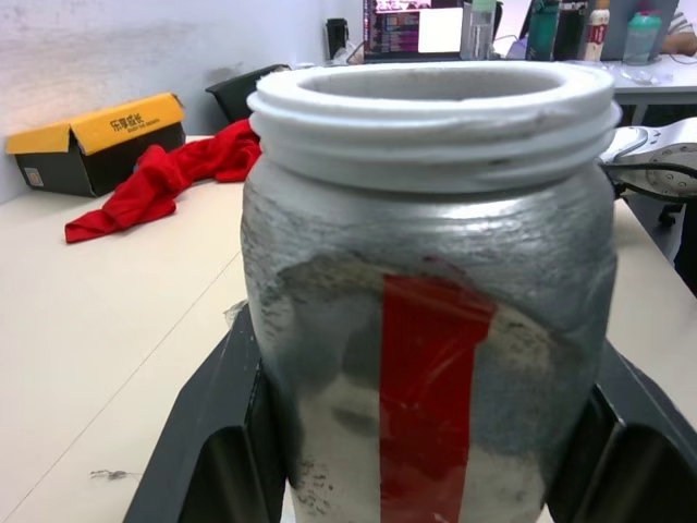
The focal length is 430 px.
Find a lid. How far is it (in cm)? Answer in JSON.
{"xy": [102, 130], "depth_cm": 62.1}
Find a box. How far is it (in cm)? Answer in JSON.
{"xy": [83, 155], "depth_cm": 59.6}
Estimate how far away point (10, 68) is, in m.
0.653
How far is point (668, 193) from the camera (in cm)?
36.2
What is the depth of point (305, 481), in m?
0.069
